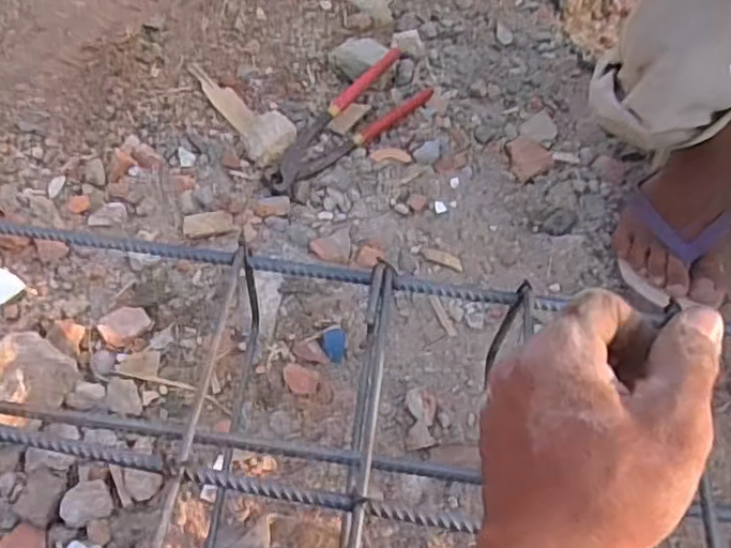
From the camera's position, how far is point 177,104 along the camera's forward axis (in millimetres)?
751

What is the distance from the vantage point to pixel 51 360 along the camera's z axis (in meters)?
0.572

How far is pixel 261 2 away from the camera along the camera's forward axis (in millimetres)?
821

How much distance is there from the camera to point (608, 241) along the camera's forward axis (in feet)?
2.340

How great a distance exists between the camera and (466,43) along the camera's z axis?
0.843 meters

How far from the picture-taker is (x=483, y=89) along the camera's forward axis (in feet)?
2.661

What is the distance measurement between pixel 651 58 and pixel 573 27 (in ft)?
1.246

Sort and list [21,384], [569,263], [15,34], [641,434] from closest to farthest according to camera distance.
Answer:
[641,434]
[21,384]
[569,263]
[15,34]

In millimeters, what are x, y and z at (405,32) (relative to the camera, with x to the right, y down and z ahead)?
(47, -286, 808)

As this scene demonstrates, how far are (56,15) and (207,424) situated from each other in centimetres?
53.5

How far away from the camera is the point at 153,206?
2.300ft

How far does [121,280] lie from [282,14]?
0.385 meters

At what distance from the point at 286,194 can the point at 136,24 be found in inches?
11.56

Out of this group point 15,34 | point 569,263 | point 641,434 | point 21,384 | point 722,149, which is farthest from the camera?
point 15,34

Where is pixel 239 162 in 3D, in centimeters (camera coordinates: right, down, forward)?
(-13.5, -12.0, 72.1)

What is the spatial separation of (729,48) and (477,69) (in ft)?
1.108

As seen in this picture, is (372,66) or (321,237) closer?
(321,237)

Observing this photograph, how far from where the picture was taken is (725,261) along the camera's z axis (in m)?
0.738

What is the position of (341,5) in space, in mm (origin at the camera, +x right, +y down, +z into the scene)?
(-29, -331, 837)

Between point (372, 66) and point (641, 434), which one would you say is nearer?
point (641, 434)

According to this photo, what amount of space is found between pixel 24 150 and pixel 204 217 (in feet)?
0.709

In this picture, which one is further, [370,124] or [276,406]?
[370,124]

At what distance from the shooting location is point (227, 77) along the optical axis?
77.2 centimetres
